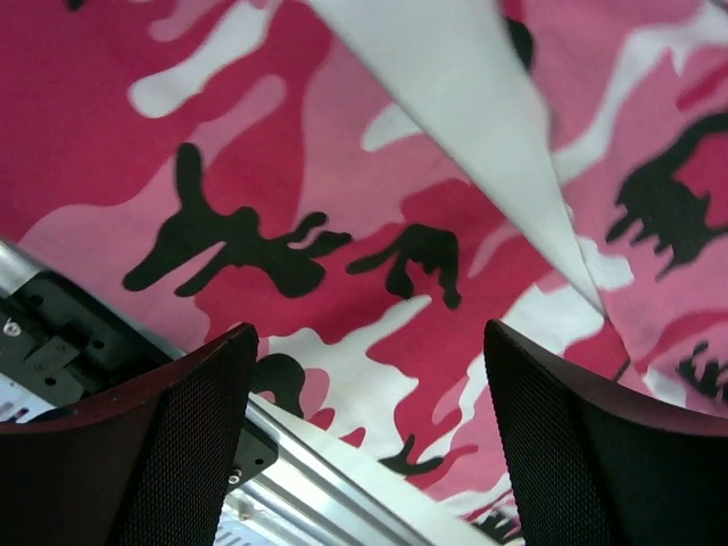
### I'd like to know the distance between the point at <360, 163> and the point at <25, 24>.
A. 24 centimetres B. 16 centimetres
B. 16 centimetres

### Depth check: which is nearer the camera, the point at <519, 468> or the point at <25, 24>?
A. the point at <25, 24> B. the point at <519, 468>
B. the point at <519, 468>

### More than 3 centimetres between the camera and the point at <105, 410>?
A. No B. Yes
B. Yes

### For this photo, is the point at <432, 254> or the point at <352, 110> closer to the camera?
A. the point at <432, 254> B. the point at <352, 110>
B. the point at <352, 110>

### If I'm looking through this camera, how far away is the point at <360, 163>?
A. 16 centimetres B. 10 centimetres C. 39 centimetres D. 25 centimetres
D. 25 centimetres

